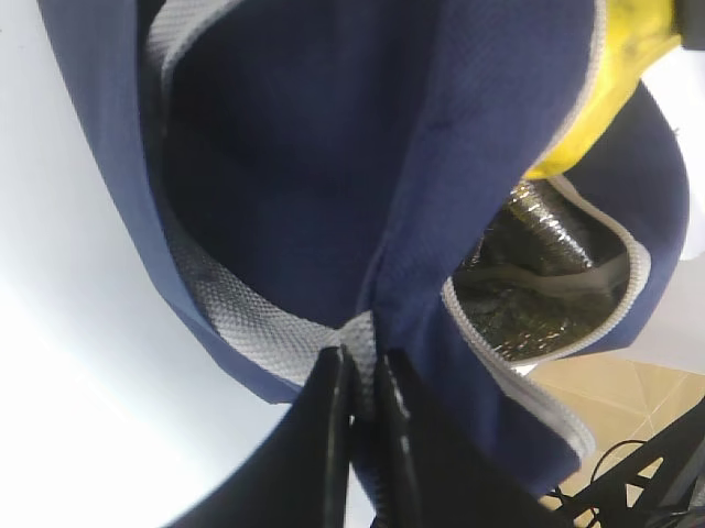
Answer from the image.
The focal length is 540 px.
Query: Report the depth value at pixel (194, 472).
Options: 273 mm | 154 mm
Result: 273 mm
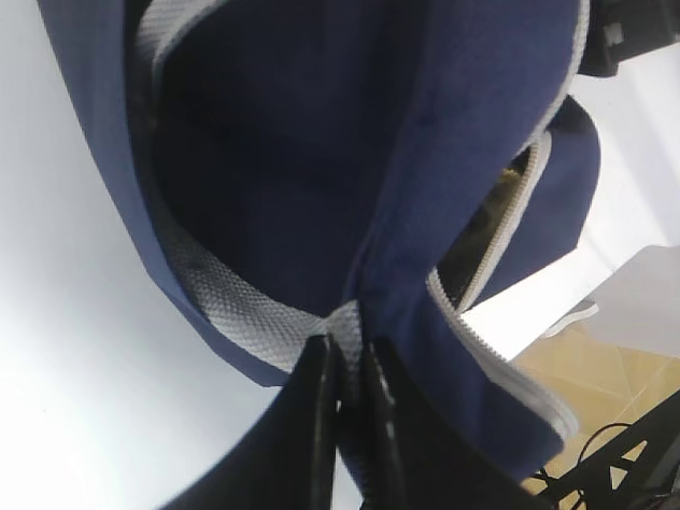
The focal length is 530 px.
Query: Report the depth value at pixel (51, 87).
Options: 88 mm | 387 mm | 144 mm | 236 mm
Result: 236 mm
